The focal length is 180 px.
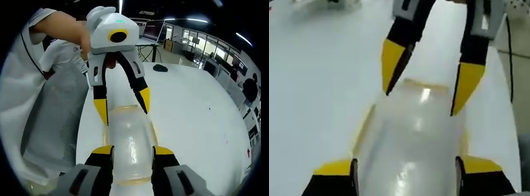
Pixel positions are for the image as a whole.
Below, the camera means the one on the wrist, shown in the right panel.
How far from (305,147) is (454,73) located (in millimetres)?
309

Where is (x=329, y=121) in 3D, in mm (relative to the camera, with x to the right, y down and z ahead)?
(-114, 40, 273)

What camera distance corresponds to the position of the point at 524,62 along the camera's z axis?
1.676 m

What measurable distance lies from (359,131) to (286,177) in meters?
0.137

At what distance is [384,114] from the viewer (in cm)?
28.6

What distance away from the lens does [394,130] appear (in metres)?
0.267

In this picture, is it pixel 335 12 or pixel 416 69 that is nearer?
pixel 416 69

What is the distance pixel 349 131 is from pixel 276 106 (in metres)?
0.166

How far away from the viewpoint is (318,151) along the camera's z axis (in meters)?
0.238

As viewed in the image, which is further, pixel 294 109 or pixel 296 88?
pixel 296 88

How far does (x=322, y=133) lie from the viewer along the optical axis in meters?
0.258

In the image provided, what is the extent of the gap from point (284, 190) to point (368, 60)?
1.001ft

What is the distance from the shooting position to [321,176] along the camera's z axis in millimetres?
83

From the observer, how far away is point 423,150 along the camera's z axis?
24.5 cm

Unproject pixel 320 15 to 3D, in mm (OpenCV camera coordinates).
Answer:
(-293, -290, 550)

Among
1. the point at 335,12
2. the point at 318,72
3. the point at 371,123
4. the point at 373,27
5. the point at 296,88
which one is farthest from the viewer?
the point at 335,12

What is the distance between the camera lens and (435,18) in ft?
1.729

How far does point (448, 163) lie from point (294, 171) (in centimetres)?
22.2

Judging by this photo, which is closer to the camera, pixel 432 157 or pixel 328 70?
pixel 432 157

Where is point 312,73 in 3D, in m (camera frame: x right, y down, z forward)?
(-0.187, -0.049, 0.348)

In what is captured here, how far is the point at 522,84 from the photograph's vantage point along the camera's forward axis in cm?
145.8

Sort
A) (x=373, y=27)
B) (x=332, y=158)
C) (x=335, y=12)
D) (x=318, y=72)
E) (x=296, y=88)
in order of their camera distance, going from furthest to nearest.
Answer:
(x=335, y=12) → (x=373, y=27) → (x=318, y=72) → (x=296, y=88) → (x=332, y=158)

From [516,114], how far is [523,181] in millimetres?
1273
